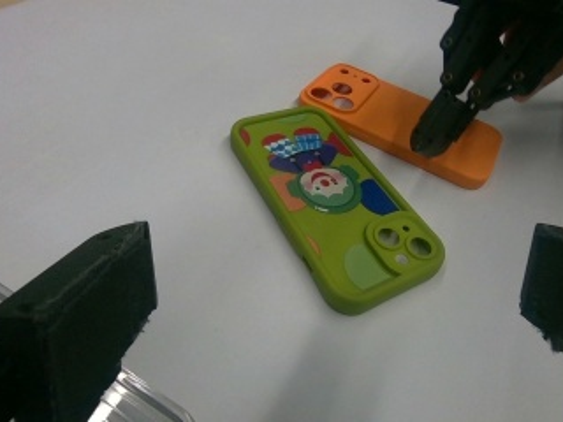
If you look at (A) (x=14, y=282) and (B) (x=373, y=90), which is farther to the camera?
(B) (x=373, y=90)

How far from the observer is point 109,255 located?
0.073m

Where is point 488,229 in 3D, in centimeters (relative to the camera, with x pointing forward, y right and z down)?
(23.6, 13.2, 1.2)

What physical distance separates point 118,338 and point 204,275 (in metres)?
0.125

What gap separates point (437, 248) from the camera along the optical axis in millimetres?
206

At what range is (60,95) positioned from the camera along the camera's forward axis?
0.285 metres

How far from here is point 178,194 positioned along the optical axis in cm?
23.2

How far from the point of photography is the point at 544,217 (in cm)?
24.7

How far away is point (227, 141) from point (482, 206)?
17.9 centimetres

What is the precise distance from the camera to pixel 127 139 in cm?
26.0

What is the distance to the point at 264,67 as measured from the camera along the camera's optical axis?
33.5 cm

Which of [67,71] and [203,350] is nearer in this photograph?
[203,350]

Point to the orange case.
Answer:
[403, 123]

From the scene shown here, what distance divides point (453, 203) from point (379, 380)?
13.3 cm

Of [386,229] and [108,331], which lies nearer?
[108,331]

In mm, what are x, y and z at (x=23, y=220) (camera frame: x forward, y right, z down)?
(212, -138, 5)

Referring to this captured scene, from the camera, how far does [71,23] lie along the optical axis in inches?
13.86

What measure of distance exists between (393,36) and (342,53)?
78 mm
